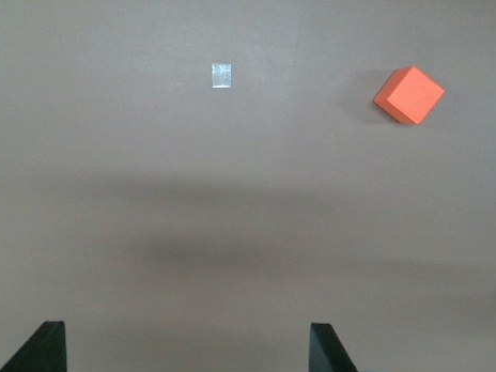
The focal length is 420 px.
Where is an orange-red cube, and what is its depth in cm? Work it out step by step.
Pixel: (409, 93)
Edges: (388, 79), (429, 111)
Apparent span = sqrt((429 - 388)^2 + (111 - 79)^2) = 52 px
Actual span: about 6.2 cm
Depth = focal length * actual span / apparent span = 420 * 6.2 / 52 = 50.1 cm
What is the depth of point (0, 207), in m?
0.558
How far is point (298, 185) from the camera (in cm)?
54.6
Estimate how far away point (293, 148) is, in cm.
53.8
